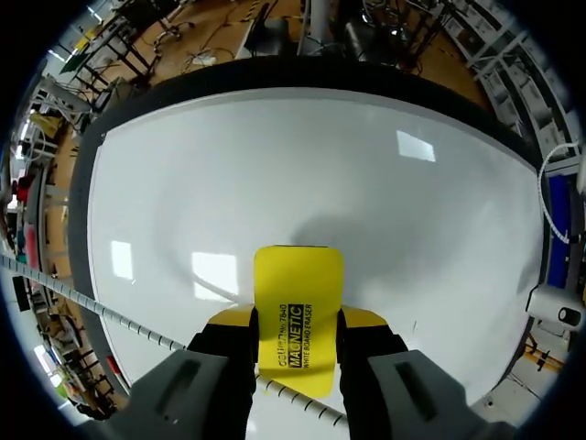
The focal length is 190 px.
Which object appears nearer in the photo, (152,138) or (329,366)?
(329,366)

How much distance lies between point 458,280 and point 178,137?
344mm

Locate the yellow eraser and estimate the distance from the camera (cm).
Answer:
[298, 280], 9.3 cm

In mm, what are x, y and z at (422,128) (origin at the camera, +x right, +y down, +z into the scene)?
(134, -102, 157)

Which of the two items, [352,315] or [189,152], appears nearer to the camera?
[352,315]

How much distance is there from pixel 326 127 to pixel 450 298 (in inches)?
8.73

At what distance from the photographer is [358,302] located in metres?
0.155

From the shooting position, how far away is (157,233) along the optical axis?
0.160 m

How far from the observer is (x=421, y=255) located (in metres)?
0.155

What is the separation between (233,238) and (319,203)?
0.078 meters

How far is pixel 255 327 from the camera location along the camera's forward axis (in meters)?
0.085

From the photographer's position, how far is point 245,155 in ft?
0.524

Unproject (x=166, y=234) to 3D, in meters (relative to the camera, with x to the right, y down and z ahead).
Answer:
(-0.131, 0.010, 0.160)

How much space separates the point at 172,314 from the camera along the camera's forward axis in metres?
0.158

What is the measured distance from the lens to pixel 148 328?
0.158m

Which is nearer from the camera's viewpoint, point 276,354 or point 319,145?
point 276,354

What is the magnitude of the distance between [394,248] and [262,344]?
0.432ft

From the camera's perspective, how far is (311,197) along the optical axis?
15.8cm
